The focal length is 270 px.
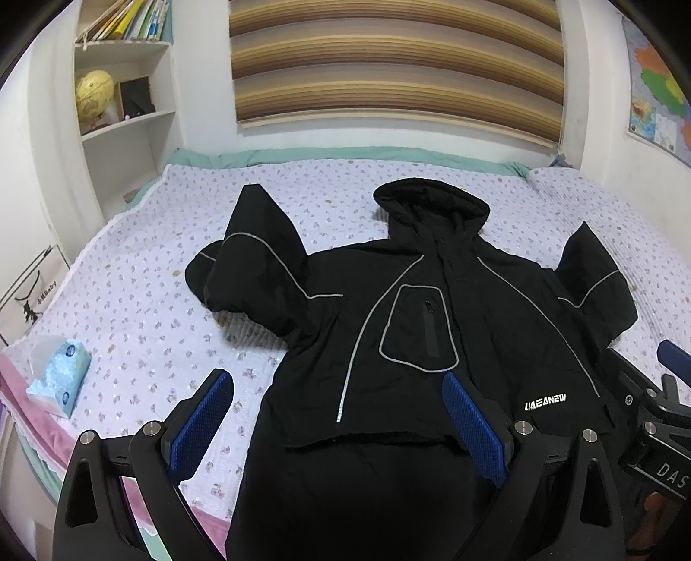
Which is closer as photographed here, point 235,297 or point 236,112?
point 235,297

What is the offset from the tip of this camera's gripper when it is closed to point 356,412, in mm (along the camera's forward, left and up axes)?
(134, -17, -91)

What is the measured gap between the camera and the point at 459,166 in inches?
35.61

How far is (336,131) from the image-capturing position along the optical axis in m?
0.92

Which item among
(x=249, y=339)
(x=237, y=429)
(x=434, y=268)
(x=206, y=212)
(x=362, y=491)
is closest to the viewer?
(x=362, y=491)

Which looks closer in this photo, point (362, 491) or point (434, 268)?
point (362, 491)

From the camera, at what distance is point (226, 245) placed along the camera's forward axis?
0.33 metres

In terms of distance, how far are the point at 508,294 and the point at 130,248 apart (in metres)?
0.91

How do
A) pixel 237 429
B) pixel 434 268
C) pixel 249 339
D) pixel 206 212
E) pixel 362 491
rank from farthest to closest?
pixel 206 212 → pixel 434 268 → pixel 249 339 → pixel 237 429 → pixel 362 491

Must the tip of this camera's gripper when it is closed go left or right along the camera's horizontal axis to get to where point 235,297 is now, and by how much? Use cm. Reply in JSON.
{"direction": "left", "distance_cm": 12.1}

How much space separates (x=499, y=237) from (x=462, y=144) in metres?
0.57

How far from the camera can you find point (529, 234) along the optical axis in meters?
0.60

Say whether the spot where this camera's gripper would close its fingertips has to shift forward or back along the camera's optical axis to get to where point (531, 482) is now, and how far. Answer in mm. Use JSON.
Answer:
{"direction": "back", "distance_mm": 89}

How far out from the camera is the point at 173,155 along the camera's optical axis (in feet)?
3.02

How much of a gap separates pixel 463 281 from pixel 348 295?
21.0cm

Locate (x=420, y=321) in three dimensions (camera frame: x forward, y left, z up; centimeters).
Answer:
(38.6, -12.0, -4.0)

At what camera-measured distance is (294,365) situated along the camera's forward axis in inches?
12.14

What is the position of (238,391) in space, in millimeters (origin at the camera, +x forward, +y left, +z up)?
(302, 128, -122)

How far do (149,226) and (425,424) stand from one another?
872mm

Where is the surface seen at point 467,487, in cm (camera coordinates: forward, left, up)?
(19.0, -12.5, -19.2)

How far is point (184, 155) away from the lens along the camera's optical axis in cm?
92.6

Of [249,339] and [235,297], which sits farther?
[249,339]

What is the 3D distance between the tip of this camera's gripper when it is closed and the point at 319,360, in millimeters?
200

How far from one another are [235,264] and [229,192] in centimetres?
65.0

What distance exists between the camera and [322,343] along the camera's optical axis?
0.34m

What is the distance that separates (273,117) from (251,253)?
0.86m

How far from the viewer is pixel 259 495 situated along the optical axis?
0.18 meters
